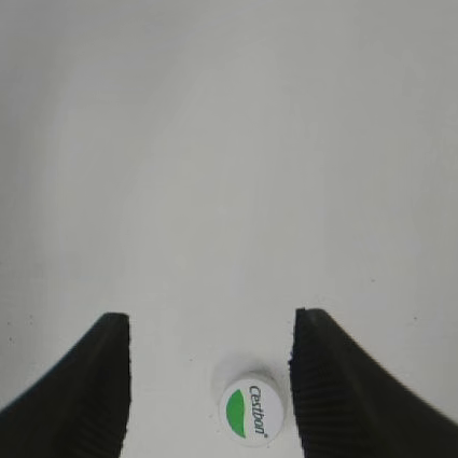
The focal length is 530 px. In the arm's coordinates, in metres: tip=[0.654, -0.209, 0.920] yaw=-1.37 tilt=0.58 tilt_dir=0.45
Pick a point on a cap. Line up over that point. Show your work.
Cap: pixel (251, 411)
Spot straight below the gripper: (252, 326)
Gap right in the picture ≈ -0.001 m
Gap up in the picture ≈ -0.038 m
Picture right, in the arm's axes = (cos(yaw), sin(yaw)) = (cos(-1.37), sin(-1.37)) = (0.199, -0.980)
Picture up, in the arm's axes = (-sin(yaw), cos(yaw)) = (0.980, 0.199)
Move = gap right · picture right + gap up · picture up = -0.001 · (0.199, -0.980) + (-0.038) · (0.980, 0.199) = (-0.037, -0.007) m
Target = tip + move = (0.654, -0.209) + (-0.037, -0.007) = (0.617, -0.216) m
Length of the move = √((-0.037)² + (-0.007)²) = 0.038 m
Lined up already (within 0.02 m)? 0.038 ≥ 0.02, so no
